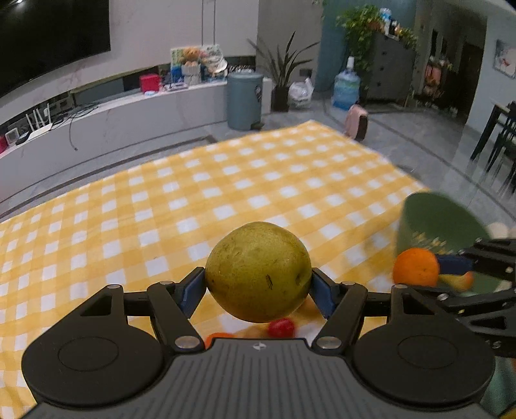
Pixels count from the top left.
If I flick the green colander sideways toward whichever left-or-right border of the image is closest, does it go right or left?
Right.
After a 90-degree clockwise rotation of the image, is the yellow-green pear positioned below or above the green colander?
Above.
